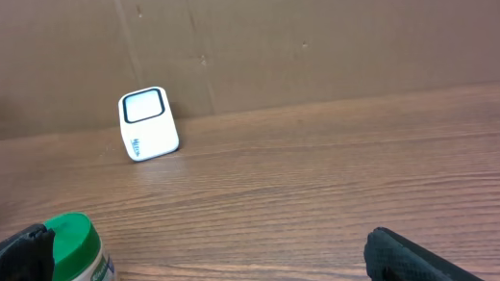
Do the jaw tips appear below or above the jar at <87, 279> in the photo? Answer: Above.
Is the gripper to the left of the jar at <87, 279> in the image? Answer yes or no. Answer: No.
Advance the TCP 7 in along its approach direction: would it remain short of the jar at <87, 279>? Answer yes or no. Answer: No.
